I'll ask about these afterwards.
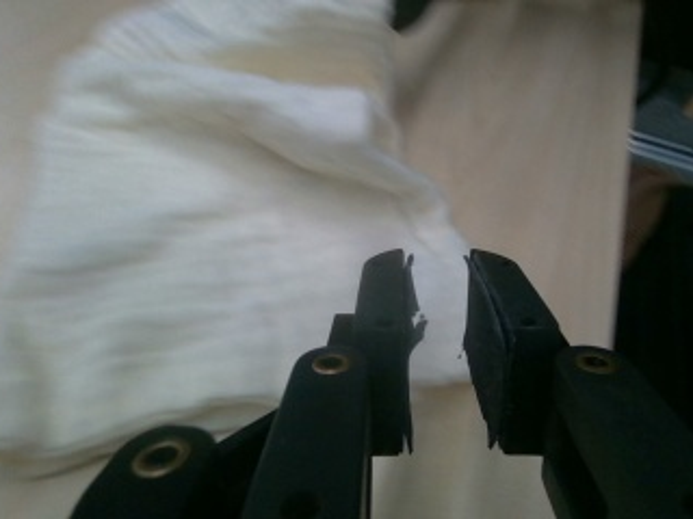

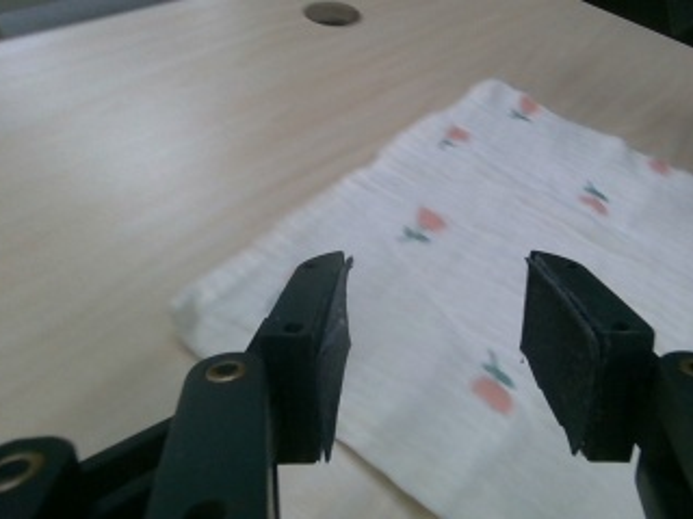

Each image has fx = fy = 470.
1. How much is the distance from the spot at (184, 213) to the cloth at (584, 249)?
The vector from the spot at (184, 213) to the cloth at (584, 249) has a length of 0.209 m.
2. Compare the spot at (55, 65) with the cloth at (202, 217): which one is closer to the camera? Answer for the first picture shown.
For the spot at (55, 65) versus the cloth at (202, 217), closer to the camera is the cloth at (202, 217).
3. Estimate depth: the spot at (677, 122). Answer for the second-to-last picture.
The distance between the camera and the spot at (677, 122) comes out to 1.250 m.
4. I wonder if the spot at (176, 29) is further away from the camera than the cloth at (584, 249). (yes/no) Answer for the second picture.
yes
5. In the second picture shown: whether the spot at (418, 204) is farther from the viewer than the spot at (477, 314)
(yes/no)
yes
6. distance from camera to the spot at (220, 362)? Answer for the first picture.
In camera coordinates, the spot at (220, 362) has a depth of 0.136 m.
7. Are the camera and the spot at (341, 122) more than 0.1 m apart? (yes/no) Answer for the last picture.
yes
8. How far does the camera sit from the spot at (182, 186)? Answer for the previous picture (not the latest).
The camera is separated from the spot at (182, 186) by 0.176 m.
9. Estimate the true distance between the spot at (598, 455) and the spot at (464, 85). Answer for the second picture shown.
In the real scene, the spot at (598, 455) and the spot at (464, 85) are separated by 0.318 m, point to point.
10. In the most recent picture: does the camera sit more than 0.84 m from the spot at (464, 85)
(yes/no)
no
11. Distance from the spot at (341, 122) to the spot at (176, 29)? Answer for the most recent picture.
From the spot at (176, 29) to the spot at (341, 122) it is 0.163 m.
